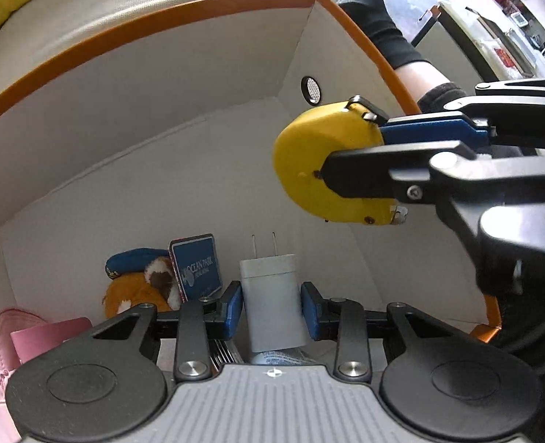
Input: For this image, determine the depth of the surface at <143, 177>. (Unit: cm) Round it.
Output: Approximately 19 cm.
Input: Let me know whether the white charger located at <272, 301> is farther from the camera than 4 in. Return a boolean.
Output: true
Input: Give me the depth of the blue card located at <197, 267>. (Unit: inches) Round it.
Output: It's 6 in away.
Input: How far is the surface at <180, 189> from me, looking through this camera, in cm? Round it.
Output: The camera is 20 cm from the surface at <180, 189>.
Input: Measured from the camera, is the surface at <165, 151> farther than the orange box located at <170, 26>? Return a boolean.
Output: true
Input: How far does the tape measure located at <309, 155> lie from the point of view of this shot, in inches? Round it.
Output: It's 4 in away.
